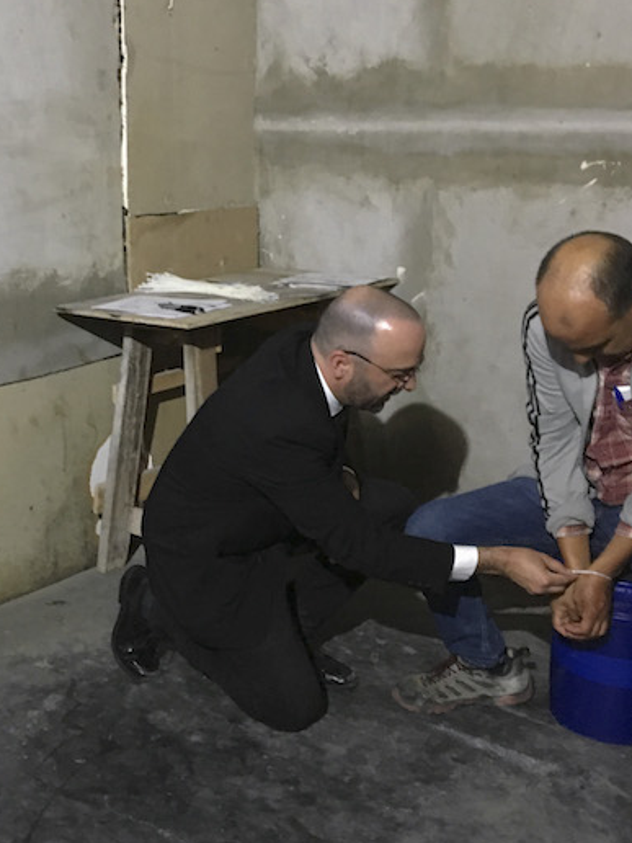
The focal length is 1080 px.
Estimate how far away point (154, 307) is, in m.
2.820
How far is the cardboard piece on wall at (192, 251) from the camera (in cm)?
326.4
